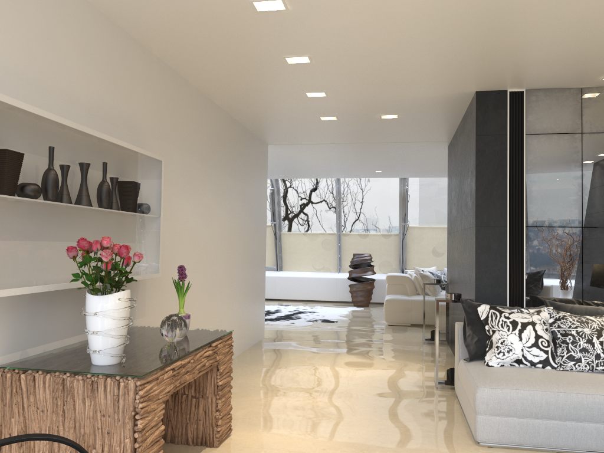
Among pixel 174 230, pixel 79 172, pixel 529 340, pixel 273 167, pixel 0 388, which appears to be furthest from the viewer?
pixel 273 167

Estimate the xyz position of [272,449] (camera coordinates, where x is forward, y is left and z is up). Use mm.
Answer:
(3527, 201, -1501)

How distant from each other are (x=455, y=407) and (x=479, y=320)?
2.58 ft

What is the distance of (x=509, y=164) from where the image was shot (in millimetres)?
4986

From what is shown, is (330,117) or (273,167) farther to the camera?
(273,167)

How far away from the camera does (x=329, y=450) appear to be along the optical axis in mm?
3512

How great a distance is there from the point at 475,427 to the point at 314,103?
3519mm

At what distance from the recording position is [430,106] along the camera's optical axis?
222 inches

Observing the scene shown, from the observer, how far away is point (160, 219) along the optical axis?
3982 millimetres

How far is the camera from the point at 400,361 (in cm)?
631

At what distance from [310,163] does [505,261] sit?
17.0ft

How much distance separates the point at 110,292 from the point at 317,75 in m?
2.89

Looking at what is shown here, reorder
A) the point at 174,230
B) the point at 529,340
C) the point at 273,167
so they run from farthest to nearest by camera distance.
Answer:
1. the point at 273,167
2. the point at 174,230
3. the point at 529,340

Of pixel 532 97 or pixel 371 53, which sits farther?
pixel 532 97

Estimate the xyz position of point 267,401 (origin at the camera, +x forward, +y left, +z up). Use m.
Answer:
(4.61, 0.30, -1.54)

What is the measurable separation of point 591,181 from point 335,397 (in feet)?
10.1

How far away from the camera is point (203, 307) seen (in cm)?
534

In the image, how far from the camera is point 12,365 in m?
2.59

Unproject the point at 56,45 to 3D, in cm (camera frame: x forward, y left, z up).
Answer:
(301, 141, 104)

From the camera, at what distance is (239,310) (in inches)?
258

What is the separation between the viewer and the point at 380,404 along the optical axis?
4564 millimetres

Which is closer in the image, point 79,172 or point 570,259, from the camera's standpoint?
point 79,172

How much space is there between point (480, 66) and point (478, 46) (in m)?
0.48
